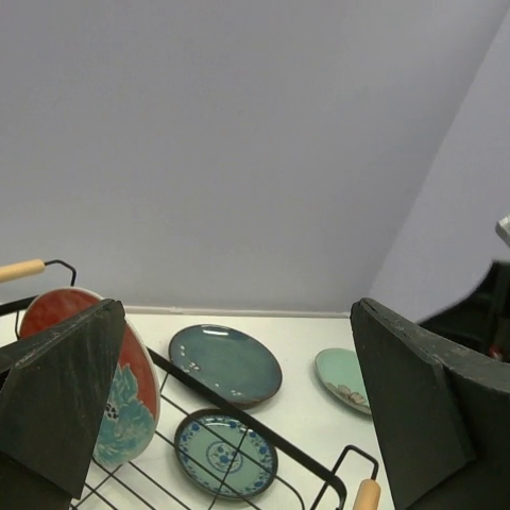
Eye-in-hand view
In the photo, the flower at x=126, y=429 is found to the left of the gripper.
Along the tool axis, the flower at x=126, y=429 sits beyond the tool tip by 5.5 centimetres.
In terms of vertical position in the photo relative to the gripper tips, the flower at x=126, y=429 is further down.
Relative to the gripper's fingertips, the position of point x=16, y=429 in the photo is lower.
